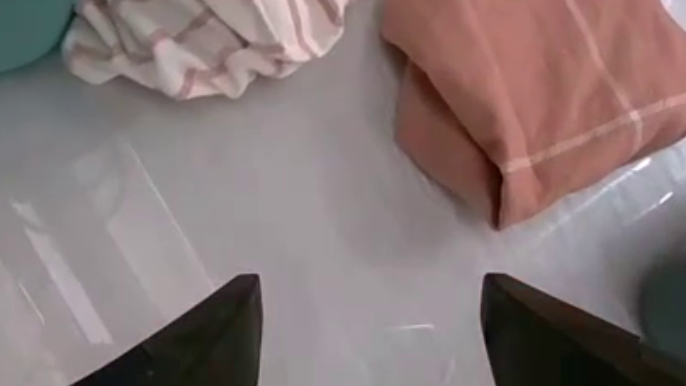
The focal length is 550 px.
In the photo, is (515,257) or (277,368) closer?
(277,368)

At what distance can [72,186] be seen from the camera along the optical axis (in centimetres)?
31.2

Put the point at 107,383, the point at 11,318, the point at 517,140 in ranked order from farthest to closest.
the point at 517,140, the point at 11,318, the point at 107,383

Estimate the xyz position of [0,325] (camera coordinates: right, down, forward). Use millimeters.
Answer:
(-183, 71, 285)

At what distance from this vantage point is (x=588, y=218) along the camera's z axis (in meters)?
0.396

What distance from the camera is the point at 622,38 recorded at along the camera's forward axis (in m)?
0.384

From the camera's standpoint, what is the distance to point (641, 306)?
38.8 cm

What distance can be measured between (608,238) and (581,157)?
0.268 ft

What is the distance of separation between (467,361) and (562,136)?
15.3 centimetres

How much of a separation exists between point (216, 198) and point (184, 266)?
0.045 metres

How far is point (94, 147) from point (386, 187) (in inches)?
7.16

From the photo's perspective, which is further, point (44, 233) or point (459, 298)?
point (459, 298)

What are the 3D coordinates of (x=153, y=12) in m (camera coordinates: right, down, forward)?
(-0.102, -0.096, 0.292)

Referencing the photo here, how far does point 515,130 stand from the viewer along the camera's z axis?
0.333m

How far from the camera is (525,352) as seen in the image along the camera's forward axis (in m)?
0.088

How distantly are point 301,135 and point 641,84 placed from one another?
0.749 ft

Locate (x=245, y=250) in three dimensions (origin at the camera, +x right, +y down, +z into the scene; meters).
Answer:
(-0.059, 0.035, 0.329)

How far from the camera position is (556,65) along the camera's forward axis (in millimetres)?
370

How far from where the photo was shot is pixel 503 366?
0.310 ft

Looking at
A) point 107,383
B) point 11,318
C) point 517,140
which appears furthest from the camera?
point 517,140

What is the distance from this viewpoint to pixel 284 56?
0.320m

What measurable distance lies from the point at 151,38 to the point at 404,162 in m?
0.175

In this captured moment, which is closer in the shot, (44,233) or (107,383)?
(107,383)
